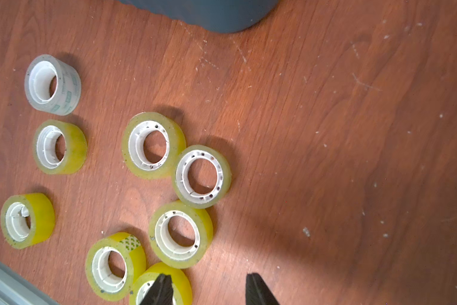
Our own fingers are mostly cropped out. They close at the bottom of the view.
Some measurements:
the roll near (27,207) sideways correction: 0.173 m left
the roll near (27,207) forward offset from the jaw tips along the gripper's pointing direction: 0.089 m
